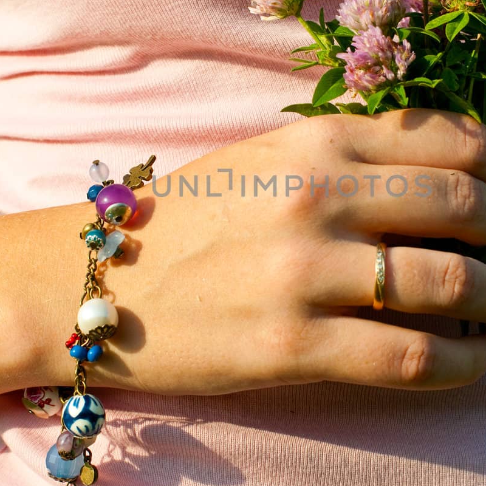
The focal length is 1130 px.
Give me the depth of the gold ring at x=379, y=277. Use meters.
0.343 m.
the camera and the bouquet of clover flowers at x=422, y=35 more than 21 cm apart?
Yes.
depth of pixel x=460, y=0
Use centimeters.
35.3 cm.
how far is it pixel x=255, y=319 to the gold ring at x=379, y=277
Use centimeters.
4.1 cm.
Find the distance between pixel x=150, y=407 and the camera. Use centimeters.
37.9 cm.
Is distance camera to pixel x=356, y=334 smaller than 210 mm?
No.
